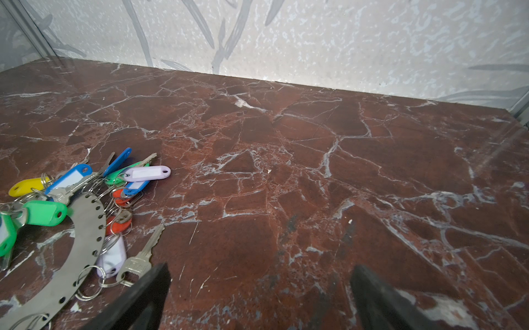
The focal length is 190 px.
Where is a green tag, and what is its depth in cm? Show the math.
Pixel: (46, 213)
Opposite edges: (43, 225), (45, 201)
Apparent size = sqrt((45 - 43)^2 + (225 - 201)^2) = 24 px
Actual size ≈ 2.3 cm
Depth = focal length * actual size / apparent size = 190 * 2.3 / 24 = 18.2 cm
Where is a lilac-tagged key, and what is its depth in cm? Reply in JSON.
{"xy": [149, 173], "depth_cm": 22.1}
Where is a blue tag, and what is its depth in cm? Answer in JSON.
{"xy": [113, 167], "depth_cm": 23.2}
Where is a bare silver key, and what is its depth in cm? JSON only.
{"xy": [136, 265], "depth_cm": 16.4}
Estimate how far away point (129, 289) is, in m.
0.074
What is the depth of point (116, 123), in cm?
31.6
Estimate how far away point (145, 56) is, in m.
0.514
